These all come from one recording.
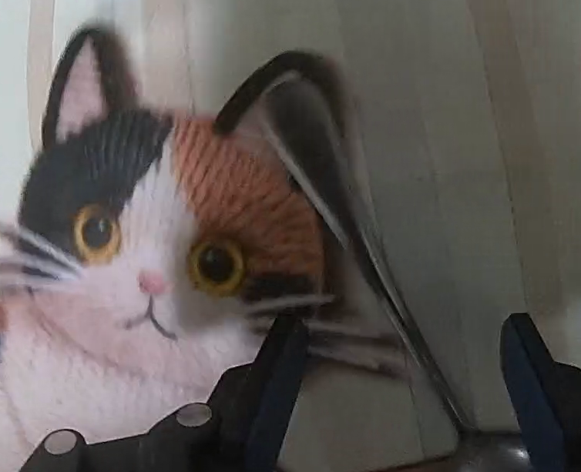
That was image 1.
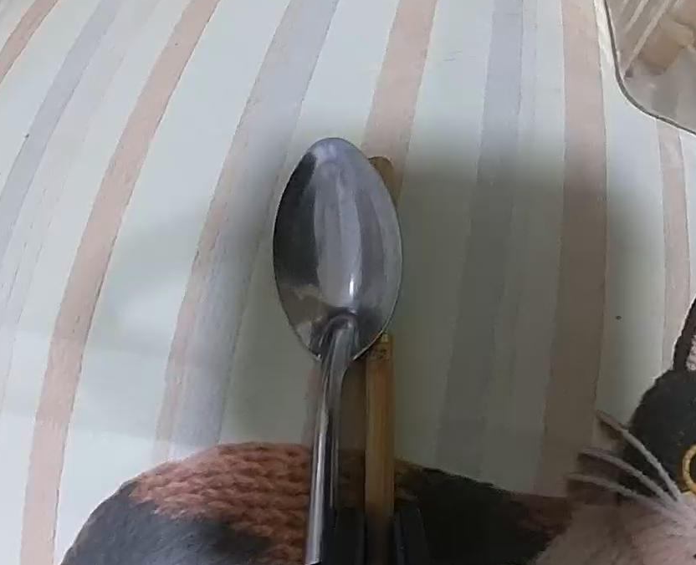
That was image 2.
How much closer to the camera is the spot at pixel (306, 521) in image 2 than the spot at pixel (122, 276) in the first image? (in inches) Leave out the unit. 1
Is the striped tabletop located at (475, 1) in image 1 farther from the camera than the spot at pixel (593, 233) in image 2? no
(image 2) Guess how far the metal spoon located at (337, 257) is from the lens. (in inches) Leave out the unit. 5
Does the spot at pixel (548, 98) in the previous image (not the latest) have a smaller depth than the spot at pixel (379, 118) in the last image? yes
